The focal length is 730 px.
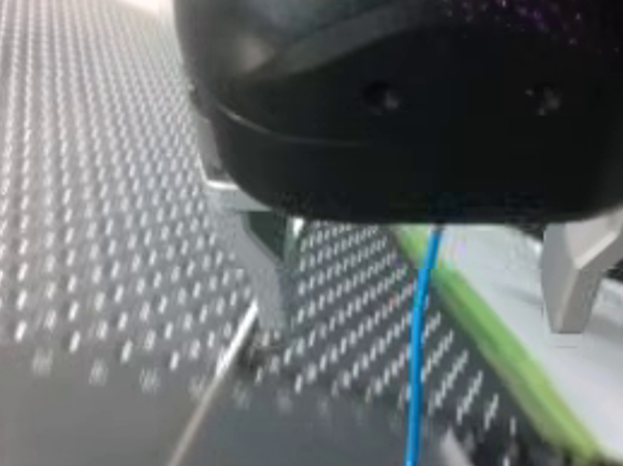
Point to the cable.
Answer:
[417, 380]

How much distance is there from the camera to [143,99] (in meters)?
0.59

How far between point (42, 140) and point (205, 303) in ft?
0.51

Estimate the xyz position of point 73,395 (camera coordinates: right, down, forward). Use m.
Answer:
(-0.084, 0.058, 0.264)

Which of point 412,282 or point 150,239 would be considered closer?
point 150,239

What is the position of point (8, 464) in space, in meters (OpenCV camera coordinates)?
(-0.091, 0.070, 0.226)

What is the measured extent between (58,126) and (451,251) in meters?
0.33

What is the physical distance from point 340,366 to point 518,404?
127 mm

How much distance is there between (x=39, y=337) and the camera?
28.3cm

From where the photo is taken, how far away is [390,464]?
1.024 ft

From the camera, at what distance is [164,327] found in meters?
0.33

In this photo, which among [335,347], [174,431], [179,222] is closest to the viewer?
[174,431]

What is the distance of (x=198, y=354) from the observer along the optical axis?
0.32 meters

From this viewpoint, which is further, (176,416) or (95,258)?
(95,258)

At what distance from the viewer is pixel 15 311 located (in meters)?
0.29

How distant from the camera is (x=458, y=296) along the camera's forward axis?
0.54 meters

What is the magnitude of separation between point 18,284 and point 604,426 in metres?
0.36

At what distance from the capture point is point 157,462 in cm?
25.3
